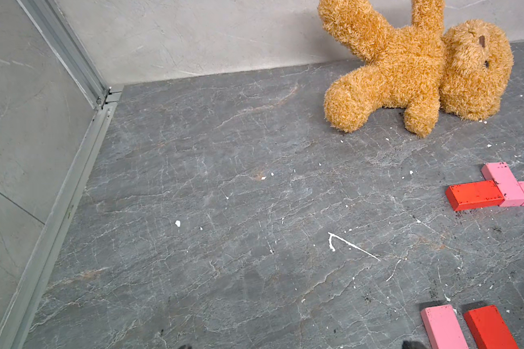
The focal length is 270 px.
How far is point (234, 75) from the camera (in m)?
0.538
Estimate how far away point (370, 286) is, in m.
0.299
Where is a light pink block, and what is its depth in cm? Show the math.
Location: (495, 172)
Edges: (492, 162), (515, 206)
Apparent span = √((515 − 492)² + (206 − 162)²) = 50 px
Real span ≈ 6.1 cm
Distance = focal length × real span ÷ apparent span = 270 × 6.1 ÷ 50 = 32.9 cm
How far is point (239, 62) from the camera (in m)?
0.559
